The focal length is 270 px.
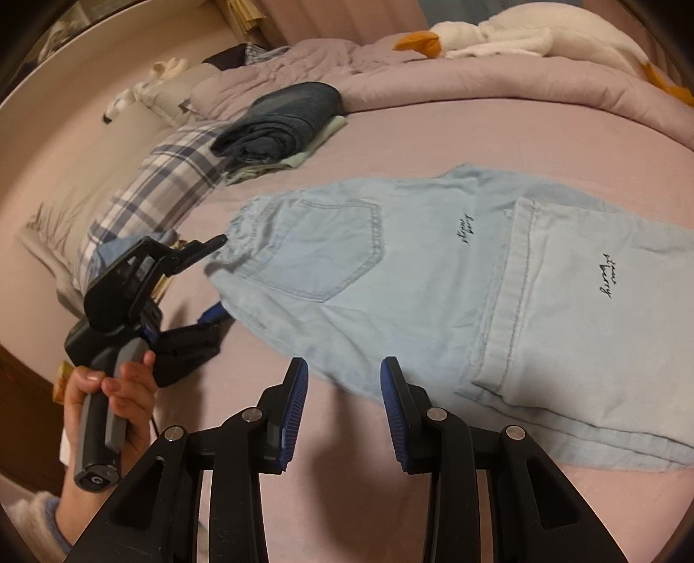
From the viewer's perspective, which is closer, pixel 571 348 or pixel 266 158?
pixel 571 348

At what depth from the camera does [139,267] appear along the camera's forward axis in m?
0.16

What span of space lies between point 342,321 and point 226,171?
1.689 feet

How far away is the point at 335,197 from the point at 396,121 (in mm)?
253

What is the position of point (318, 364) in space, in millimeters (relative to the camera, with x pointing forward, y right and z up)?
(166, -18, -43)

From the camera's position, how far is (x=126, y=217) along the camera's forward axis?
421 millimetres

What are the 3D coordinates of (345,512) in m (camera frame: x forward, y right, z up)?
(0.108, 0.000, -0.116)

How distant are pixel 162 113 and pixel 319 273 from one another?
116.1cm

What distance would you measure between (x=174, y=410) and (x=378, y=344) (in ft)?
0.68

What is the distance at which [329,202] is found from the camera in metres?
0.24

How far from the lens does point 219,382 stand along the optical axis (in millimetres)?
201

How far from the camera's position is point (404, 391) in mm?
89

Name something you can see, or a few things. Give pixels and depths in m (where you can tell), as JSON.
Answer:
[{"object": "pink bed sheet", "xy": [433, 138], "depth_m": 0.292}, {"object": "plaid pillow", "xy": [152, 190], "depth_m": 0.451}, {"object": "rumpled pink duvet", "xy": [433, 78], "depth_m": 0.342}, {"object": "white plush goose", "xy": [498, 34]}]

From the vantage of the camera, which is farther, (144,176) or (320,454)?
(144,176)

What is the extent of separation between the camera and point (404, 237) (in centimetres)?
19.3

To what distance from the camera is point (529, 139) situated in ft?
0.72

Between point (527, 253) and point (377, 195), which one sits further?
point (377, 195)

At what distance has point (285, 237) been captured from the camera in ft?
0.80
